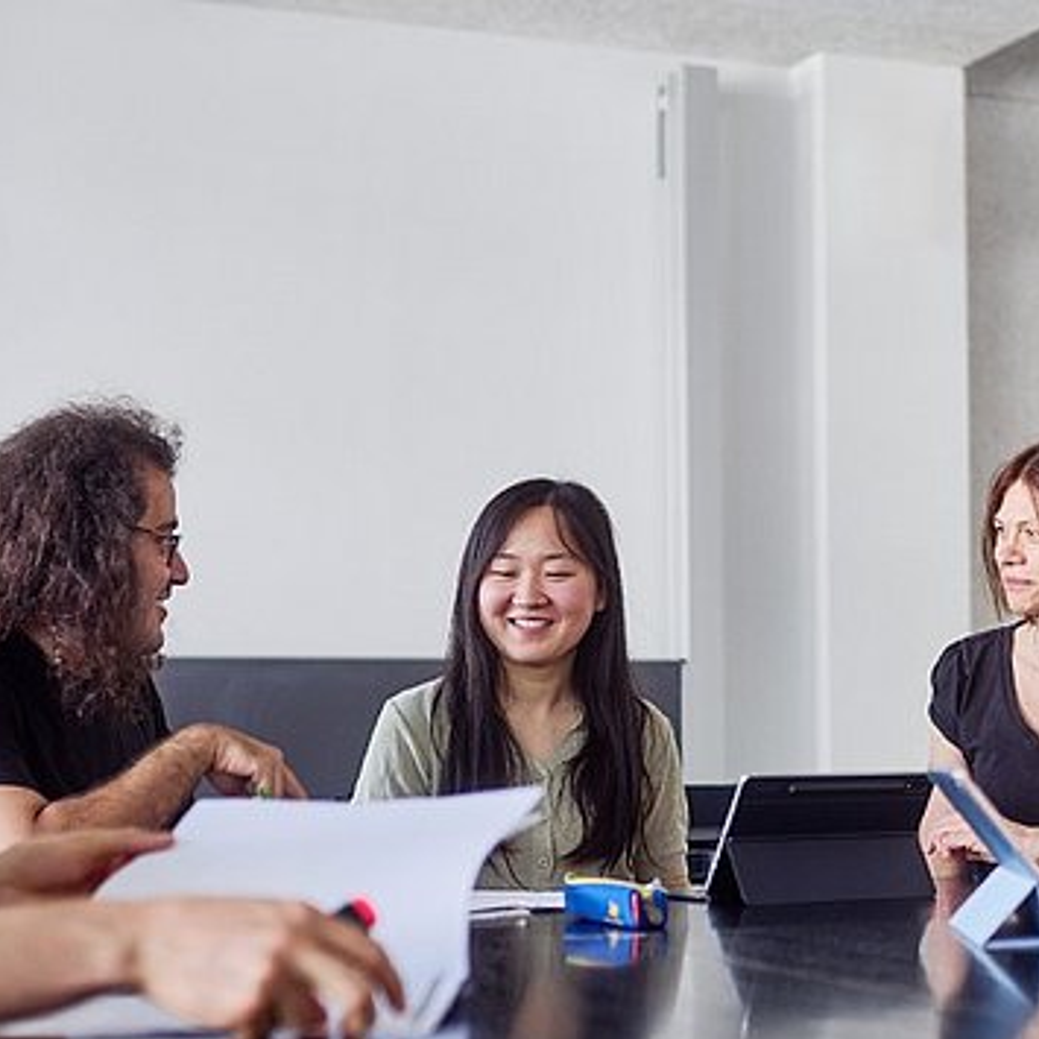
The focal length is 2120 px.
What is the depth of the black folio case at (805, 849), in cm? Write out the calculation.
Edges: (706, 878), (930, 874)
Real span ≈ 24.7 cm
Span in the image = √((930 - 706)² + (878 - 874)²) = 224 px
Distance = focal length × real span / span in the image = 2120 × 24.7 / 224 = 233.8 cm
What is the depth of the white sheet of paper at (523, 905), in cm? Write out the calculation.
Edges: (470, 904), (565, 902)
Real span ≈ 10.1 cm
Span in the image = √((565 - 470)² + (904 - 902)²) = 95 px
Distance = focal length × real span / span in the image = 2120 × 10.1 / 95 = 225.4 cm
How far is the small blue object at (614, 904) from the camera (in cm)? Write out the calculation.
Edges: (563, 899), (667, 910)
Real span ≈ 10.1 cm
Span in the image = √((667 - 563)² + (910 - 899)²) = 105 px
Distance = focal length × real span / span in the image = 2120 × 10.1 / 105 = 203.9 cm
